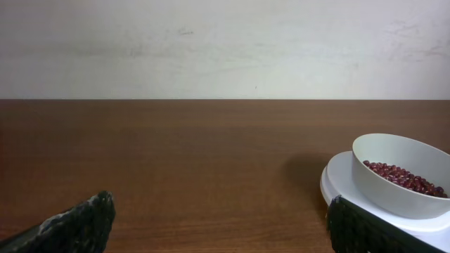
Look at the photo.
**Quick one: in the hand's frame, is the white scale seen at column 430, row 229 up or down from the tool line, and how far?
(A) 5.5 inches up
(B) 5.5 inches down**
B

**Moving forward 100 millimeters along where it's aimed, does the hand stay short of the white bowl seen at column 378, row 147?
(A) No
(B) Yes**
B

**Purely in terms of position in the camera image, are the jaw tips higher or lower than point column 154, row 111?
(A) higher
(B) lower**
B

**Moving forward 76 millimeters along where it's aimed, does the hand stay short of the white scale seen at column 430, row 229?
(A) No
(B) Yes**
B

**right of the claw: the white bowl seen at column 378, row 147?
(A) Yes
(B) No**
A

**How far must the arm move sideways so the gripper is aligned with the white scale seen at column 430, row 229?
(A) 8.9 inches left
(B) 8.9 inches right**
B

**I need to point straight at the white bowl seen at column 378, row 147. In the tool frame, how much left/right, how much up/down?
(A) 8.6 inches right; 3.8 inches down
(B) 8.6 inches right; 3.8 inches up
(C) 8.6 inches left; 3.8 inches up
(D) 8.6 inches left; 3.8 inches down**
A

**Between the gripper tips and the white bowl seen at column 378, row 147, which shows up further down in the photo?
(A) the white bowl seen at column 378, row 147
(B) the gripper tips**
B

